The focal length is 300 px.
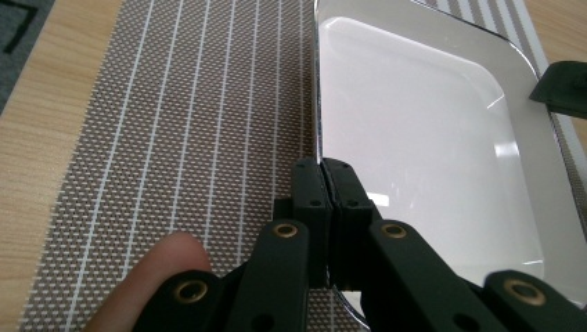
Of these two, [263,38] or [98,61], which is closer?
[98,61]

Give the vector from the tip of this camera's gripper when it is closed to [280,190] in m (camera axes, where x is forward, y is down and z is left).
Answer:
(0.015, 0.003, 0.015)

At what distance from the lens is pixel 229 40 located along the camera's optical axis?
149mm

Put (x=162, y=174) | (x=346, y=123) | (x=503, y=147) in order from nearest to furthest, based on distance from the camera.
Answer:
(x=162, y=174)
(x=346, y=123)
(x=503, y=147)

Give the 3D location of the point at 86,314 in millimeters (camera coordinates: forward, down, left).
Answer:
(94, 47, 65)

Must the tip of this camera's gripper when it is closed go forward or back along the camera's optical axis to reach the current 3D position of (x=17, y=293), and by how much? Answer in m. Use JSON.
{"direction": "back", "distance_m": 0.022}

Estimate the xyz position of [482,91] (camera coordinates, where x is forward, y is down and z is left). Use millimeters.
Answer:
(188, -47, -119)

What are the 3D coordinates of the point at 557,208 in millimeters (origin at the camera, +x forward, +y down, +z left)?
(162, 23, -144)

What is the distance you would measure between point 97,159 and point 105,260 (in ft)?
0.122

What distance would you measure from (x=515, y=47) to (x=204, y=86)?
185 mm

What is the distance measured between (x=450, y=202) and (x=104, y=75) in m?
0.169

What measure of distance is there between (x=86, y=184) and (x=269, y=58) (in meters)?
0.098

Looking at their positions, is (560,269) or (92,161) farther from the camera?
(560,269)

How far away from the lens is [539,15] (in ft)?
0.878

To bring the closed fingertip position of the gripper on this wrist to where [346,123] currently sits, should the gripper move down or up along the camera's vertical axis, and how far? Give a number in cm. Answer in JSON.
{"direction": "up", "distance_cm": 2.7}

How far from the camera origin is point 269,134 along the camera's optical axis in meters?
0.137

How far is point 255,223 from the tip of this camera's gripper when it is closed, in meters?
0.030

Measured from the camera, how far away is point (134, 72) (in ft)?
0.418

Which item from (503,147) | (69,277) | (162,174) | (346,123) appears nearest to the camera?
(69,277)

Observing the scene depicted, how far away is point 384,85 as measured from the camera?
0.163 m

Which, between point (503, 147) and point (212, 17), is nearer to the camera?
point (212, 17)

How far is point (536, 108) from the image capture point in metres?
0.178

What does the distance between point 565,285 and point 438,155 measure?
8.8 centimetres

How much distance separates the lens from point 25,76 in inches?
4.48

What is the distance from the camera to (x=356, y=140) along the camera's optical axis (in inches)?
5.41

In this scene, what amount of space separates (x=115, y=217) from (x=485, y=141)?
0.630 ft

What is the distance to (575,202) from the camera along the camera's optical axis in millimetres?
157
